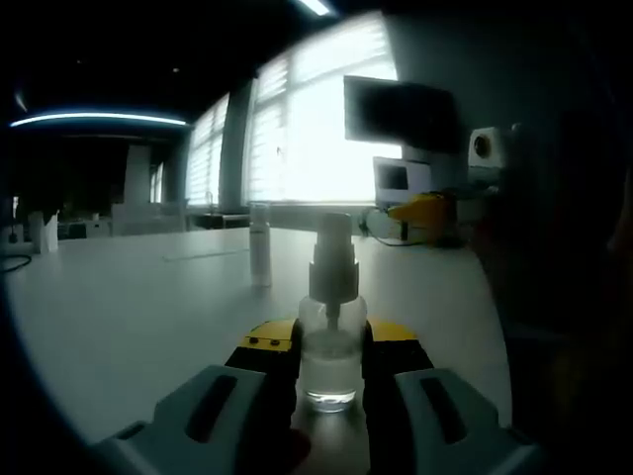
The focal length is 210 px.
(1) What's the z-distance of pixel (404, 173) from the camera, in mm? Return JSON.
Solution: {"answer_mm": 902}
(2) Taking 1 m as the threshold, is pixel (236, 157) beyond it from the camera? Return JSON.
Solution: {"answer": true}
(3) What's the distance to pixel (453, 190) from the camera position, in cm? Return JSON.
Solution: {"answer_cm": 19.3}
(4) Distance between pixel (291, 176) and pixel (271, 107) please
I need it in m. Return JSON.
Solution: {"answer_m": 0.852}
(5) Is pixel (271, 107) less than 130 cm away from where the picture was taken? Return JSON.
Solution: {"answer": false}
